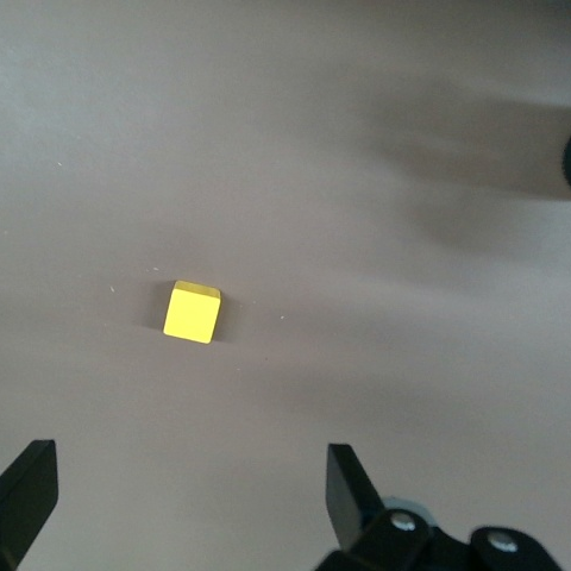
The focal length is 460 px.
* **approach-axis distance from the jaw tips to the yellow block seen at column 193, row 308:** 12.2 inches
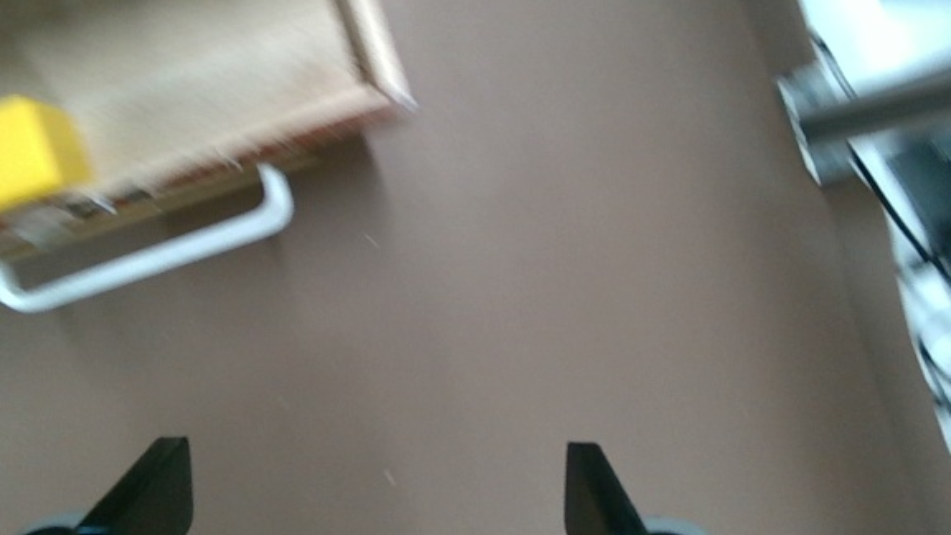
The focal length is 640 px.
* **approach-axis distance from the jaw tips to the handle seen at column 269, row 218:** 8.2 inches
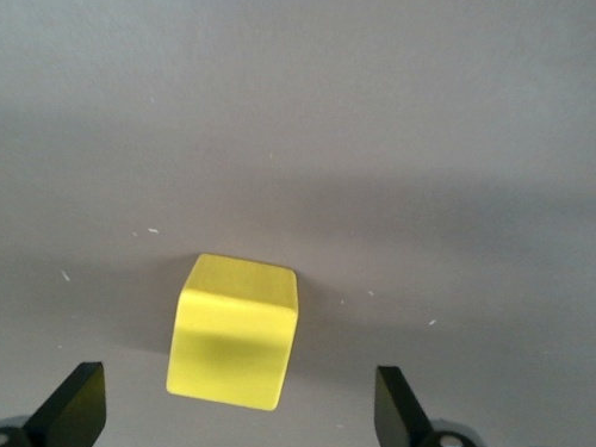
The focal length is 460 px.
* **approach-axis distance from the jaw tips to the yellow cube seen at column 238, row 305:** 1.1 inches
